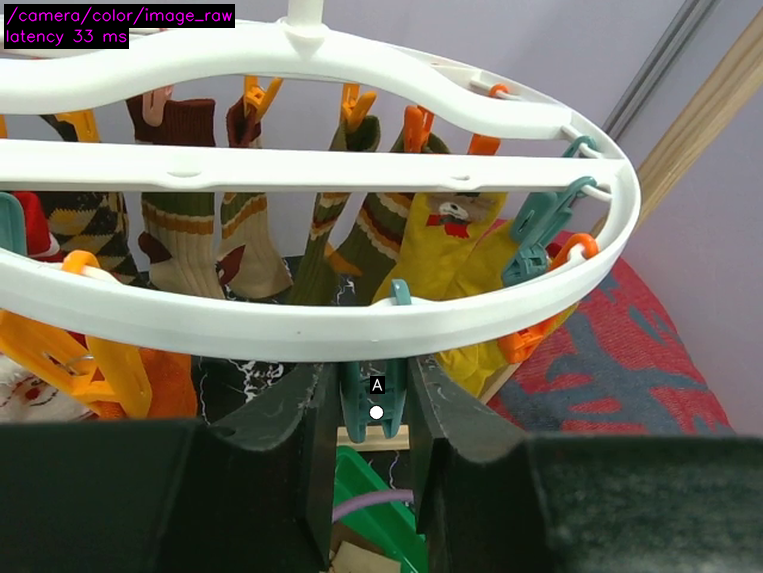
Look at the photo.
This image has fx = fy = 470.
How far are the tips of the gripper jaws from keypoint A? It measures 0.8 inches.
